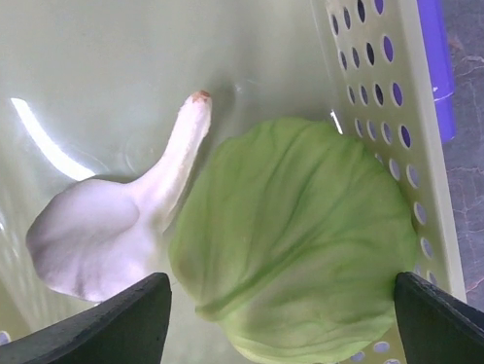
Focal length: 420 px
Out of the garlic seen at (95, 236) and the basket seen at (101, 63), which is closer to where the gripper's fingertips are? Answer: the garlic
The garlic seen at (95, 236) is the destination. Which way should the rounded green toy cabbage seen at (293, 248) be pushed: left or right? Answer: left
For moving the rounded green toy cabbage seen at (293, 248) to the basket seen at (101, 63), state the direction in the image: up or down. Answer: up
